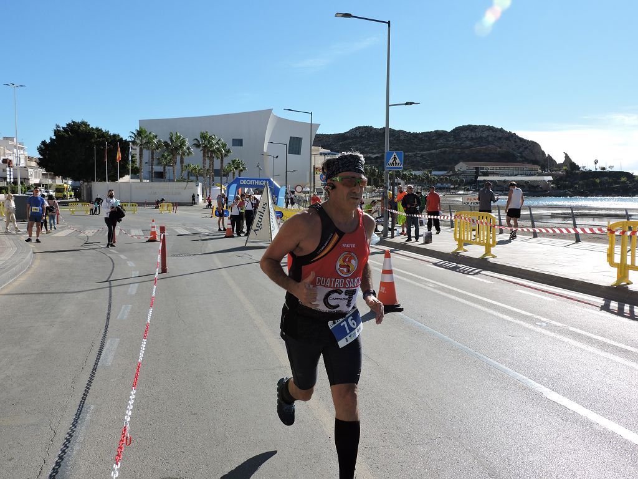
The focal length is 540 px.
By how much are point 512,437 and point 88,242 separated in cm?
1873

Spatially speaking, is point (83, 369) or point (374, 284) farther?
point (374, 284)

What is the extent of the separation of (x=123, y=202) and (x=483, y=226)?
61007 millimetres

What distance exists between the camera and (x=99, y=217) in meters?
39.3

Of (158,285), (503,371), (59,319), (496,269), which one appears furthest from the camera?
(496,269)

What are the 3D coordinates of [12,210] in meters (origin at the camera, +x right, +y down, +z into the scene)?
(-13.12, -1.24, 23.12)

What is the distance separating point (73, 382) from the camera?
490 centimetres

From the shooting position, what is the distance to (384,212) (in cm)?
2109

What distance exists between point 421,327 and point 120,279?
6.87 meters

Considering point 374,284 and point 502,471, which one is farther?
point 374,284

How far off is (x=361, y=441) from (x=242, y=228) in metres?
20.0

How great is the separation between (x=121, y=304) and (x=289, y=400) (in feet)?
18.9

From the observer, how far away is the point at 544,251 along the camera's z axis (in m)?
15.6

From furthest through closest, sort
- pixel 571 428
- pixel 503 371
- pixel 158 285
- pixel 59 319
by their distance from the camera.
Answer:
pixel 158 285
pixel 59 319
pixel 503 371
pixel 571 428

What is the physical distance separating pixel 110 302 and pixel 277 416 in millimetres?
5464

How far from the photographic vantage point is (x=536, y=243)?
723 inches

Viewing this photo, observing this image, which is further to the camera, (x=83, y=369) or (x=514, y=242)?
(x=514, y=242)

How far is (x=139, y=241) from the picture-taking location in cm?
2042

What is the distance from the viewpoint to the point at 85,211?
51.1 m

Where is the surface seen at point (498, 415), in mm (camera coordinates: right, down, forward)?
(1373, 1349, 4145)

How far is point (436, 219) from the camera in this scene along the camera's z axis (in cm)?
2295

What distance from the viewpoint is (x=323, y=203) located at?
10.8ft

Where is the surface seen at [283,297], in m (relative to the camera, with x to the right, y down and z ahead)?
(-0.59, 0.96, 8.95)
